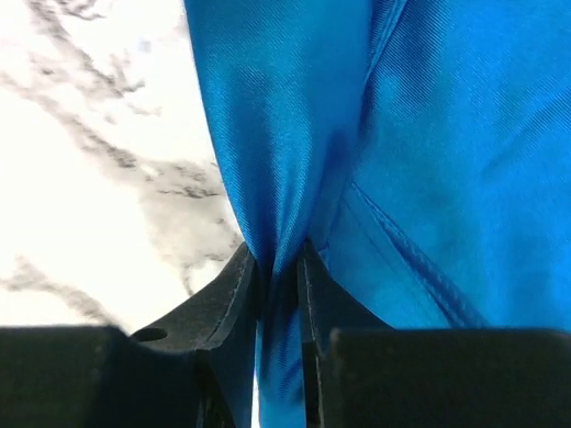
Hey, is the hand aimed at the bright blue soft cloth napkin @ (424,94) to within about 3 centimeters?
no

How far forward until the jaws are level with the bright blue soft cloth napkin @ (424,94)? Use a full sentence.
The approach-axis offset between the TCP and the bright blue soft cloth napkin @ (424,94) is 2.5 centimeters.

